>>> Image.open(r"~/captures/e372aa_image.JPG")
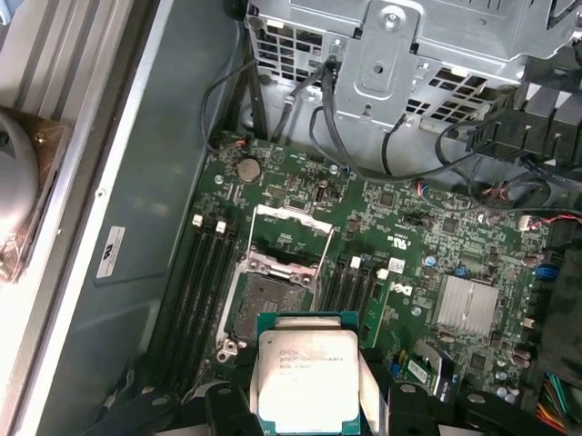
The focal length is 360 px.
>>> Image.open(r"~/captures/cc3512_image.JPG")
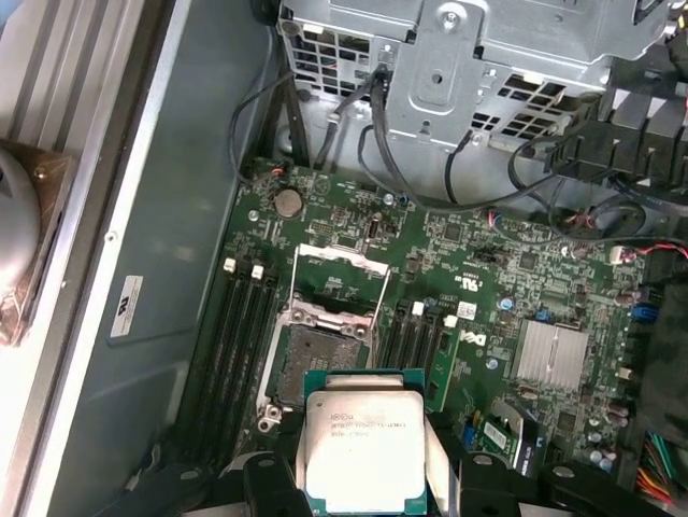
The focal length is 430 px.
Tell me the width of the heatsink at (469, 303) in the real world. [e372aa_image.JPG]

approximately 4.7 cm

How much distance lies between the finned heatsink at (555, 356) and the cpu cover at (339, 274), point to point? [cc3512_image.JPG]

approximately 16.3 cm

